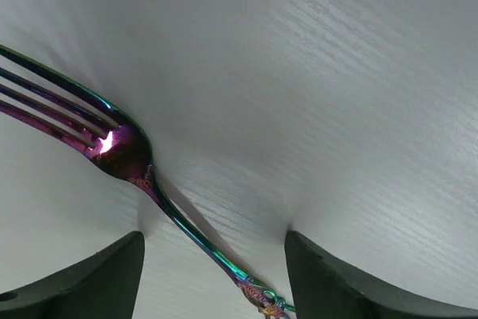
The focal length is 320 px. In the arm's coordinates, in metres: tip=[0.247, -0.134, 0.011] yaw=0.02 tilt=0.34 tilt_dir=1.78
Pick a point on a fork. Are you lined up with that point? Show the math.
Fork: pixel (150, 183)
Spot straight below the gripper: (213, 236)
Gap right in the picture ≈ -0.026 m
Gap up in the picture ≈ 0.030 m
Picture right, in the arm's axes = (cos(yaw), sin(yaw)) = (cos(0.02), sin(0.02)) = (1.000, 0.020)
Picture up, in the arm's axes = (-sin(yaw), cos(yaw)) = (-0.020, 1.000)
Move = gap right × picture right + gap up × picture up = -0.026 × (1.000, 0.020) + 0.030 × (-0.020, 1.000) = (-0.027, 0.029) m
Target = tip + move = (0.247, -0.134) + (-0.027, 0.029) = (0.220, -0.105) m
Length of the move = √((-0.027)² + 0.029²) = 0.040 m
Lined up (within 0.02 m)? 0.040 ≥ 0.02, so no
